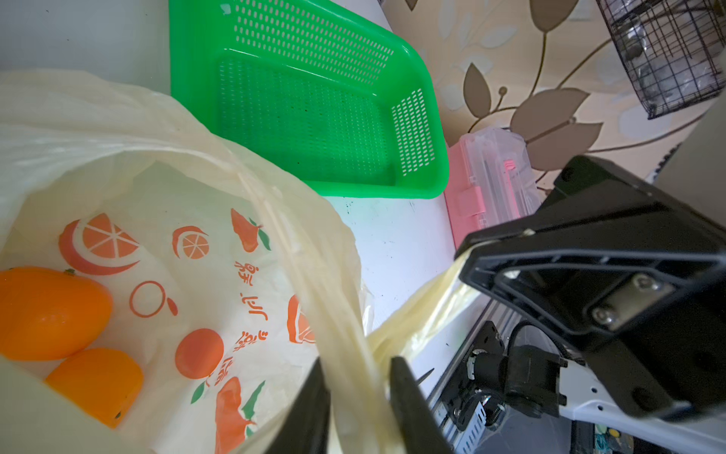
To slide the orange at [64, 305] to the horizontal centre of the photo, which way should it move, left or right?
right

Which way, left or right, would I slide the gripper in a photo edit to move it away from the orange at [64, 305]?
right

